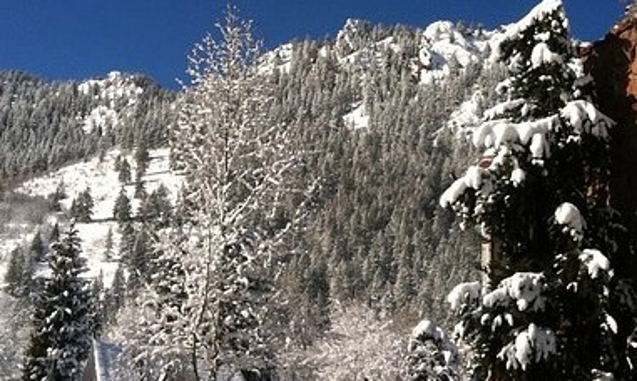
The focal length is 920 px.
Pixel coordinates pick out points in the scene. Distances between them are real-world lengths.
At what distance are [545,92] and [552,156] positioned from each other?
1.20 metres

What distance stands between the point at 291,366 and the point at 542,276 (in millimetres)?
6499

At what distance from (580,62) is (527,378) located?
5.64 m

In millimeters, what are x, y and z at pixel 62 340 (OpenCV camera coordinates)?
(-14473, 8443, 53233)

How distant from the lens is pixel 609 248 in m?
14.4

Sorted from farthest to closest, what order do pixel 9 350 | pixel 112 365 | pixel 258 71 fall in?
1. pixel 112 365
2. pixel 9 350
3. pixel 258 71

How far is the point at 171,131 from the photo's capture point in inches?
650

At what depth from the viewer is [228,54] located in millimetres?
16708

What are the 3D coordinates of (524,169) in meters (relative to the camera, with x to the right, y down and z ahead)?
(3.23, -0.33, 14.46)

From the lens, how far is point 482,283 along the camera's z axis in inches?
609

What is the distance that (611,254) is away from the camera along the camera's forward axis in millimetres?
14468

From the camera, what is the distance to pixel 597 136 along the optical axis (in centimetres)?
1429

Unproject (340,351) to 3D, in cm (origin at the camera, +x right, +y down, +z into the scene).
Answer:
(132, 970, 5626)

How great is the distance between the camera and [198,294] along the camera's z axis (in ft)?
49.5

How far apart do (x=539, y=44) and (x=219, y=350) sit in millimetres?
7199

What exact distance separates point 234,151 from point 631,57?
681 centimetres

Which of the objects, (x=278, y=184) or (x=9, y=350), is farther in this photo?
(x=9, y=350)

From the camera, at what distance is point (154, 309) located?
60.3 ft

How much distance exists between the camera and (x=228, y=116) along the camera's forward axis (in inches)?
635

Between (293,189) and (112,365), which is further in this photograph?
(112,365)

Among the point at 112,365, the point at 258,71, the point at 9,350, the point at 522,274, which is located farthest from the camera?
the point at 112,365

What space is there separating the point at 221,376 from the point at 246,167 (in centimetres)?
505

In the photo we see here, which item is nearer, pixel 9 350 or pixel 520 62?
pixel 520 62
